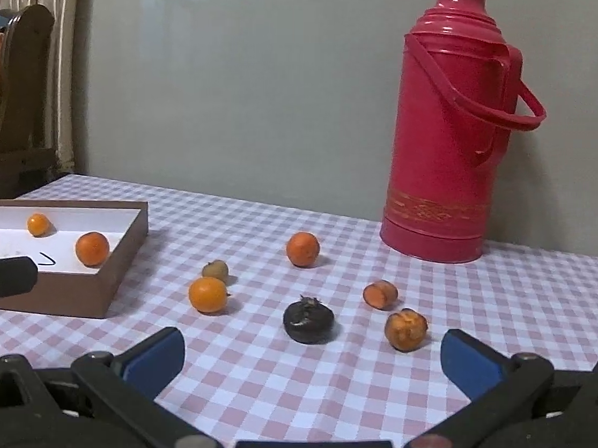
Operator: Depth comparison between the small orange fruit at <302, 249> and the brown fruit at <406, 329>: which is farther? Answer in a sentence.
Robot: Between the small orange fruit at <302, 249> and the brown fruit at <406, 329>, the more distant from the lens is the small orange fruit.
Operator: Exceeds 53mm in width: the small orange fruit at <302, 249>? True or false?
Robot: False.
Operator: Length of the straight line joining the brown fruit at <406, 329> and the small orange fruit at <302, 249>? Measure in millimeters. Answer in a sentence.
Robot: A straight line from the brown fruit at <406, 329> to the small orange fruit at <302, 249> would be 170mm long.
